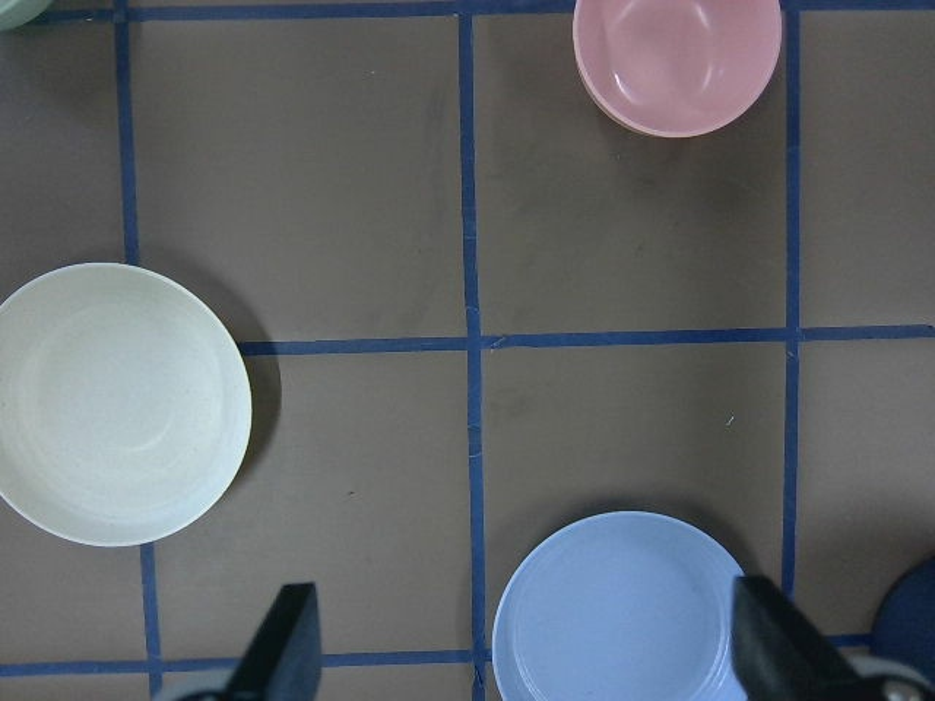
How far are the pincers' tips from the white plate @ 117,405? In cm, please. Approximately 43.1 centimeters.
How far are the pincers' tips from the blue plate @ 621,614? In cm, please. Approximately 39.9 centimeters.
